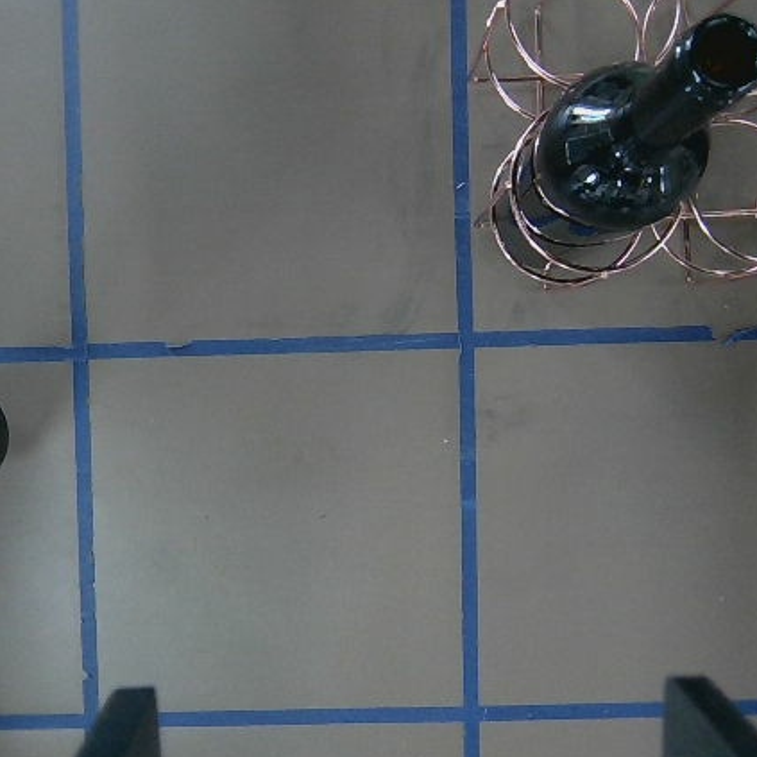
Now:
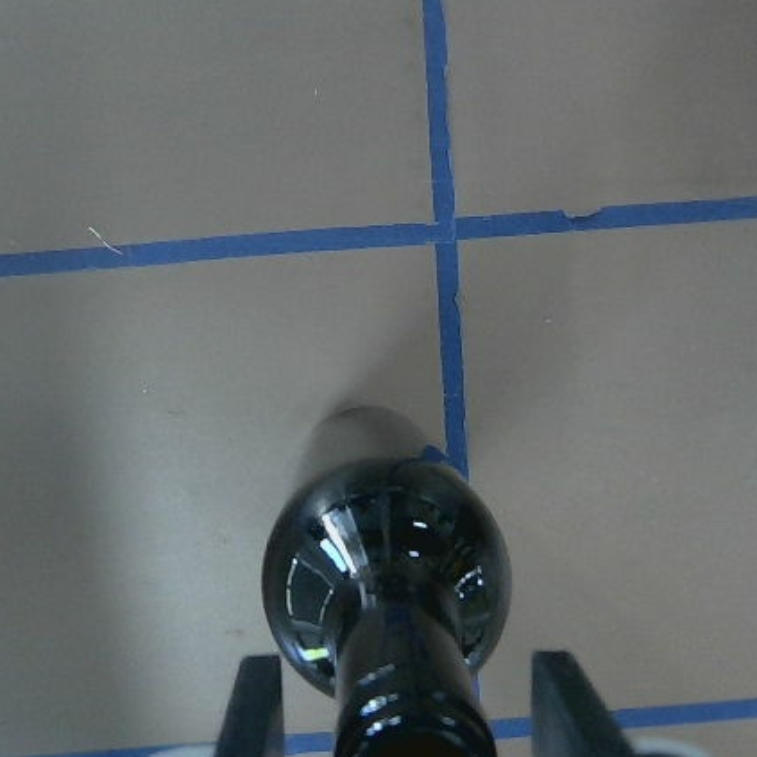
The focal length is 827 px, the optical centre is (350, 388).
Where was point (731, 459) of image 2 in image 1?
[285, 526]
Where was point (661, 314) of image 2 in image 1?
[234, 418]
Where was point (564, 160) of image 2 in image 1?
[165, 306]
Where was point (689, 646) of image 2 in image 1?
[256, 666]
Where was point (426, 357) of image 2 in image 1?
[65, 441]
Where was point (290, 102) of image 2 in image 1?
out of view
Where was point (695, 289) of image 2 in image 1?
[258, 401]
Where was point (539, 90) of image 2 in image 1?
[147, 257]
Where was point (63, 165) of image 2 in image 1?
out of view
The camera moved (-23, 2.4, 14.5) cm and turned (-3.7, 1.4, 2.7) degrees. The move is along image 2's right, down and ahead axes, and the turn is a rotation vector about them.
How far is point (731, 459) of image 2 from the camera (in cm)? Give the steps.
Match in image 1: (285, 526)
Lens distortion: small
Corrected for the turn = (285, 526) rotated by (3.7, -1.4, -2.7) degrees = (271, 475)
Shift in x = 271 − 731 = -460 px
Pixels from centre = 271 − 350 = -79 px
Depth = (focal length × move right − pixels from centre × move ahead) ÷ shift = (827 × (-23) − (-79) × 14.5) ÷ (-460) = (-19021 − (-1145.5)) ÷ (-460) = -17875.5 ÷ (-460) = 38.9 cm
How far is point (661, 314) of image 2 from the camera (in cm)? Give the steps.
Match in image 1: (234, 418)
Lens distortion: small
Corrected for the turn = (234, 418) rotated by (3.7, -1.4, -2.7) degrees = (214, 371)
Shift in x = 214 − 661 = -447 px
Pixels from centre = 214 − 350 = -136 px
Depth = (focal length × move right − pixels from centre × move ahead) ÷ shift = (827 × (-23) − (-136) × 14.5) ÷ (-447) = (-19021 − (-1972)) ÷ (-447) = -17049 ÷ (-447) = 38.1 cm
